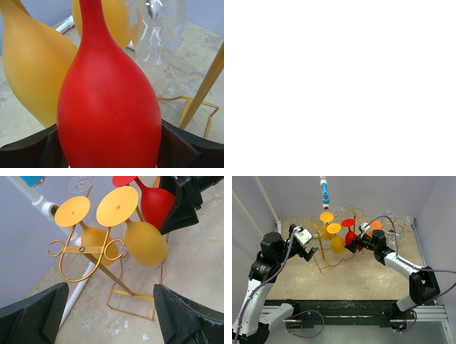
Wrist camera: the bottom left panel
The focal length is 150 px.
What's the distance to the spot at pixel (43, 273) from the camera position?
About 727 millimeters.
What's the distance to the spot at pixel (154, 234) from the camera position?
About 294 millimeters.
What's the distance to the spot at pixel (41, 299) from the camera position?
About 98 millimeters.
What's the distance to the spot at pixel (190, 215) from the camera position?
About 295 millimeters.
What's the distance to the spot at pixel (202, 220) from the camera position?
About 532 millimeters.
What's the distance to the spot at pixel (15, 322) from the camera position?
About 73 millimeters.
